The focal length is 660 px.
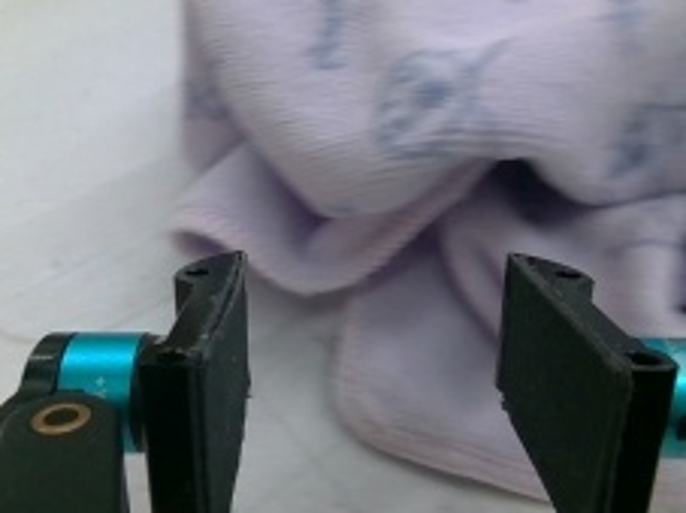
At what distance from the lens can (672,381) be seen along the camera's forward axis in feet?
0.232

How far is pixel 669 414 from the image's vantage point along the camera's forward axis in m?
0.071

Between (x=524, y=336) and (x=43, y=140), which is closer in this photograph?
(x=524, y=336)

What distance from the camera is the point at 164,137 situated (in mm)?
205

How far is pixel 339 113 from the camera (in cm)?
12.2

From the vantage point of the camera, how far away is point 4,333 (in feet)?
0.506

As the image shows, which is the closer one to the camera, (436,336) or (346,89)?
(346,89)

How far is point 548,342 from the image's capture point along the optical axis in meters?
0.089

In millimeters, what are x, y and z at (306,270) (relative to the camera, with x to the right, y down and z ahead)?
(-8, 3, 134)

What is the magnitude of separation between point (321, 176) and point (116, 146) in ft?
0.345

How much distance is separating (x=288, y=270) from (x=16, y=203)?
0.318ft

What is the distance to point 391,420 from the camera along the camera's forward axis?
14.3 cm

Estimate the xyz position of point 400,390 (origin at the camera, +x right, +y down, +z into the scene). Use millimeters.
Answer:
(13, 30, 147)

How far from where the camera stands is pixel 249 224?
140 mm

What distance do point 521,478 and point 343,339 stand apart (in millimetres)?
49

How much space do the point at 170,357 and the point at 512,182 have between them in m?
0.103

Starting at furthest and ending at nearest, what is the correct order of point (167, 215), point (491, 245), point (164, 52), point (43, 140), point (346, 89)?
point (164, 52) → point (43, 140) → point (167, 215) → point (491, 245) → point (346, 89)

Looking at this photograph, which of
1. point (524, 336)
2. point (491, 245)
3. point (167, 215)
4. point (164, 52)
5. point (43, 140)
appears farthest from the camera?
point (164, 52)

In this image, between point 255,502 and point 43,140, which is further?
point 43,140

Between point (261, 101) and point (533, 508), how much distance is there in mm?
97

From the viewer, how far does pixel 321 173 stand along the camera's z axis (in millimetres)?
122

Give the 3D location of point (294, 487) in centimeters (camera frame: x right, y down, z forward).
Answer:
(-1.0, 4.7, 13.2)

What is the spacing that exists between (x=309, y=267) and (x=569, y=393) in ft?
0.210
